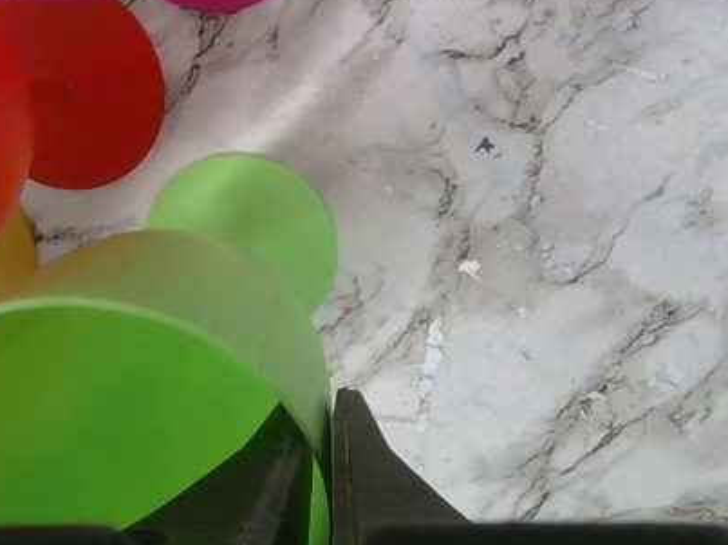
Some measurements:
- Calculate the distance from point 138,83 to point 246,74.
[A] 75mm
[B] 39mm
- [B] 39mm
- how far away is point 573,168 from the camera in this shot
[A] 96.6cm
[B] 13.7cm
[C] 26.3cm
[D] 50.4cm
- [C] 26.3cm
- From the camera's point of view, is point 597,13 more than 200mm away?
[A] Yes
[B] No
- [A] Yes
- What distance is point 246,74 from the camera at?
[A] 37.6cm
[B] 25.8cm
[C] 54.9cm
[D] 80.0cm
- [B] 25.8cm
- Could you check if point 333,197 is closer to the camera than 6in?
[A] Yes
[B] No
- [B] No
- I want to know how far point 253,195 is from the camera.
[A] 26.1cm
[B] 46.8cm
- [A] 26.1cm
